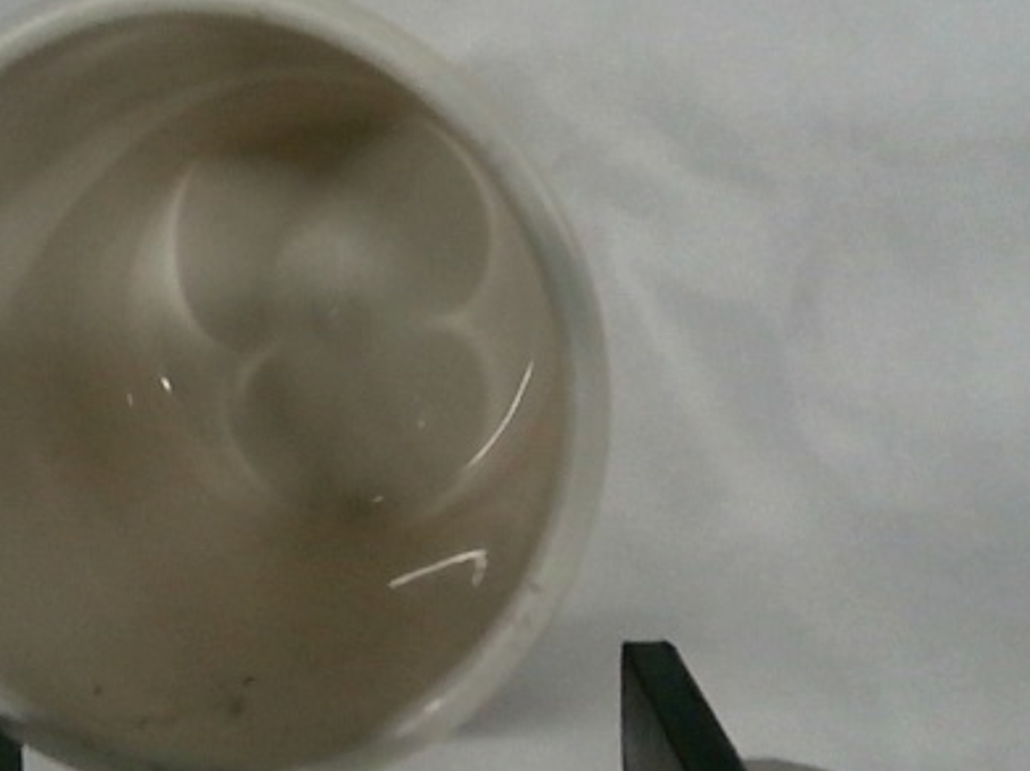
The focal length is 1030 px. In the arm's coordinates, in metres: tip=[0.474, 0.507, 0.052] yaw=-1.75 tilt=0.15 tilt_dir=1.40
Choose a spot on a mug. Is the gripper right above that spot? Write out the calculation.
Mug: pixel (199, 394)
Where the gripper would land: (351, 597)
Gap right in the image ≈ -0.024 m
Gap up in the image ≈ 0.039 m
Image right, in the arm's axes = (cos(yaw), sin(yaw)) = (cos(-1.75), sin(-1.75)) = (-0.178, -0.984)
Image up, in the arm's axes = (-sin(yaw), cos(yaw)) = (0.984, -0.178)
Move = gap right × image right + gap up × image up = -0.024 × (-0.178, -0.984) + 0.039 × (0.984, -0.178) = (0.043, 0.017) m
Goal = tip + move = (0.474, 0.507) + (0.043, 0.017) = (0.517, 0.524) m
Length of the move = √(0.043² + 0.017²) = 0.046 m
Lined up (within 0.02 m)? 0.046 ≥ 0.02, so no
